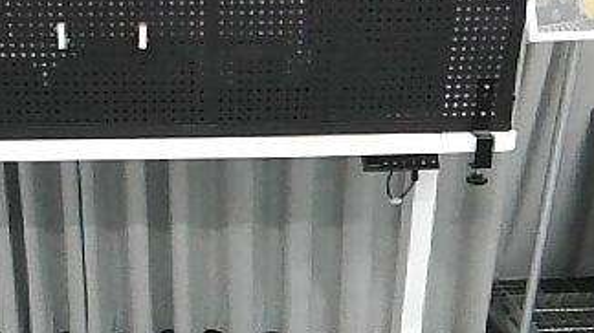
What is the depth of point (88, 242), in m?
2.283
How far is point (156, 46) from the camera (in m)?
1.422
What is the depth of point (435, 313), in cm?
244.5
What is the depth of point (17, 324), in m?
2.393
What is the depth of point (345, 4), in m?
1.429
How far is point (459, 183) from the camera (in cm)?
232.8
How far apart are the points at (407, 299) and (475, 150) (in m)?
0.472
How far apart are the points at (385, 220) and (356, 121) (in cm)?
88.4
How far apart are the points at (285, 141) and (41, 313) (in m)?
1.079
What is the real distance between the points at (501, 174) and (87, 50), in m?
1.261
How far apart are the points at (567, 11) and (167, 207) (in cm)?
105.6
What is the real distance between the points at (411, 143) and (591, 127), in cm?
111.8
